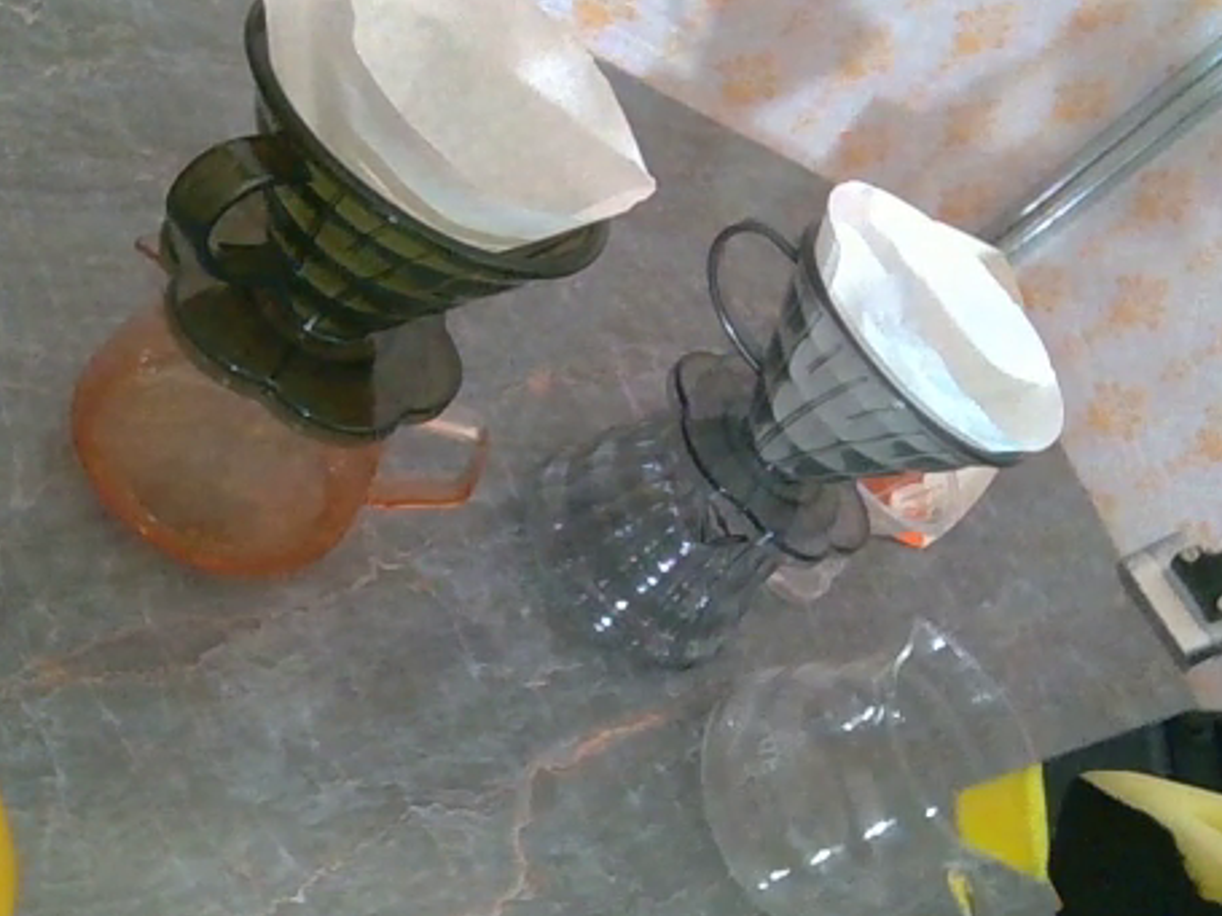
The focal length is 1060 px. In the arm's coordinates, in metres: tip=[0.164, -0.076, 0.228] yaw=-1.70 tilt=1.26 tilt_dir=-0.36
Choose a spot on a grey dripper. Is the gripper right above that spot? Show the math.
Grey dripper: at (825, 374)
Spot straight below the gripper: below the picture
Gap right in the picture: about 0.153 m
Gap up in the picture: about 0.197 m
Picture right, in the arm's axes = (cos(yaw), sin(yaw)) = (cos(-1.70), sin(-1.70)) = (-0.129, -0.992)
Picture up, in the arm's axes = (-sin(yaw), cos(yaw)) = (0.992, -0.129)
Move = gap right * picture right + gap up * picture up = 0.153 * (-0.129, -0.992) + 0.197 * (0.992, -0.129) = (0.176, -0.177) m
Goal = tip + move = (0.164, -0.076) + (0.176, -0.177) = (0.340, -0.253) m
Distance to move = sqrt(0.176^2 + (-0.177)^2) = 0.250 m
Lined up (within 0.02 m)? 0.250 >= 0.02, so no
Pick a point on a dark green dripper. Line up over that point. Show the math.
Dark green dripper: at (342, 240)
Spot straight below the gripper: below the picture
Gap right in the picture: about -0.001 m
Gap up in the picture: about 0.169 m
Picture right, in the arm's axes = (cos(yaw), sin(yaw)) = (cos(-1.70), sin(-1.70)) = (-0.129, -0.992)
Picture up, in the arm's axes = (-sin(yaw), cos(yaw)) = (0.992, -0.129)
Move = gap right * picture right + gap up * picture up = -0.001 * (-0.129, -0.992) + 0.169 * (0.992, -0.129) = (0.168, -0.021) m
Goal = tip + move = (0.164, -0.076) + (0.168, -0.021) = (0.332, -0.097) m
Distance to move = sqrt(0.168^2 + (-0.021)^2) = 0.169 m
Already lined up (within 0.02 m)? 0.169 >= 0.02, so no
